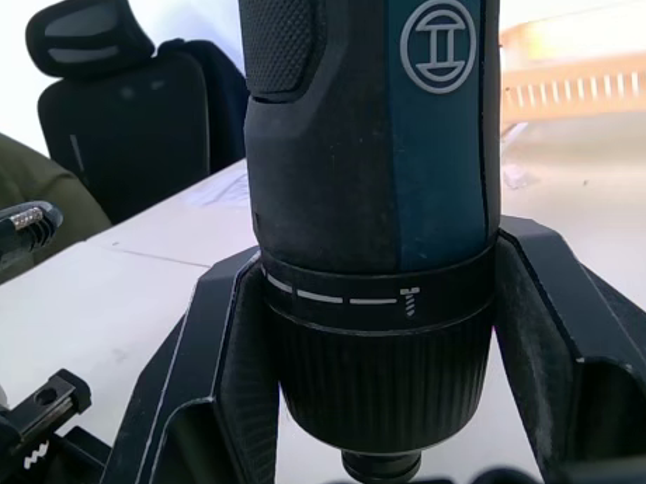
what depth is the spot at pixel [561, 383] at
That's 64 mm.

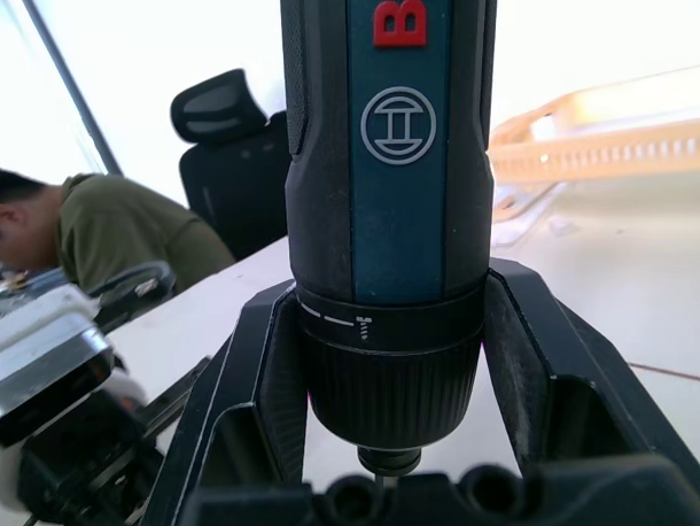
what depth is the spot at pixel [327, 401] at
That's 87 mm.

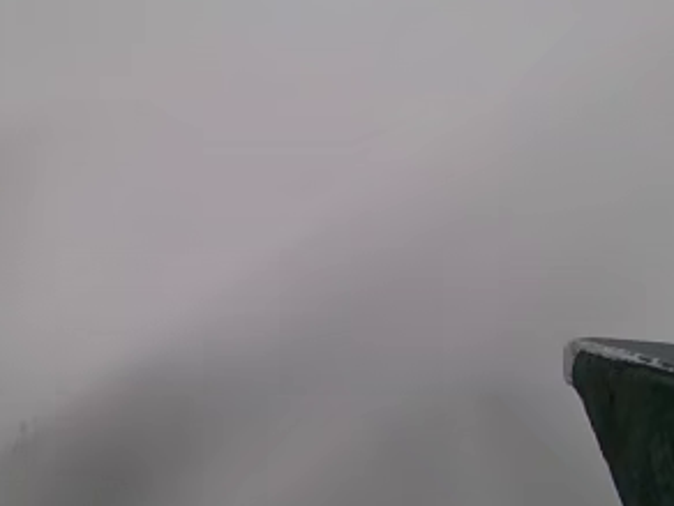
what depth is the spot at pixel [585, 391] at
That's 107 mm.

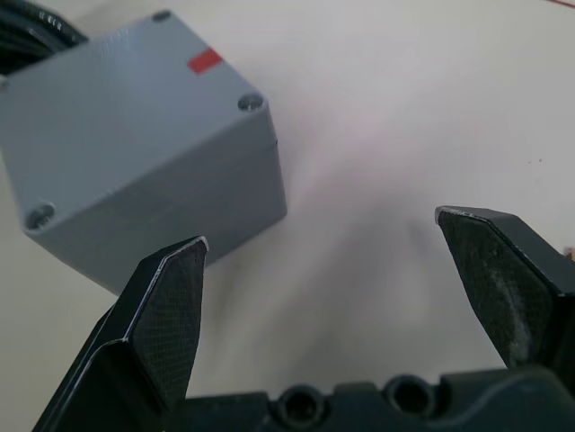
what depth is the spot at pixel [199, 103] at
That's 100 mm.

